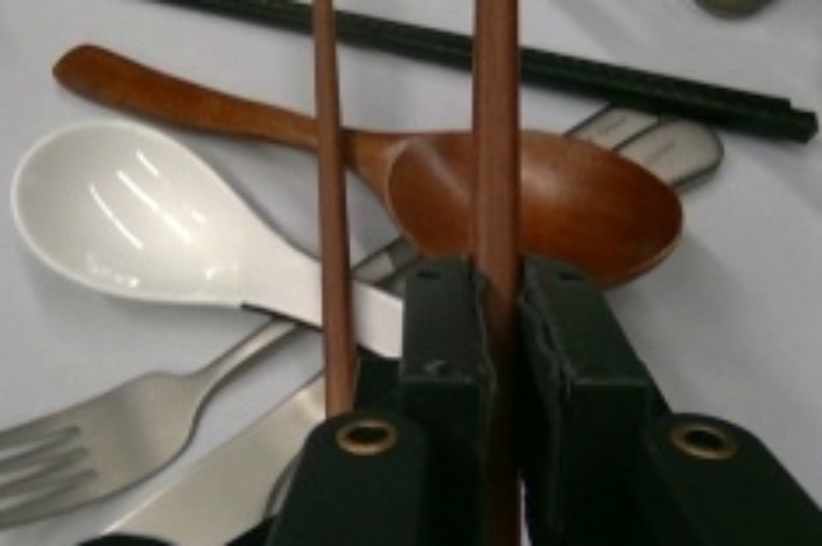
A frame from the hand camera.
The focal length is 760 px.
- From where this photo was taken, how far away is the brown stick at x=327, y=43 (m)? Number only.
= 0.201
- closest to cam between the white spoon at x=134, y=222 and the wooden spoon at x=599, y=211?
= wooden spoon
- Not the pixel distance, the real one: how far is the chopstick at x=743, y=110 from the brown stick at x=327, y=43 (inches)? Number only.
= 4.2
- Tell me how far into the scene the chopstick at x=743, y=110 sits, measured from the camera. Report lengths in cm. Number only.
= 18.2
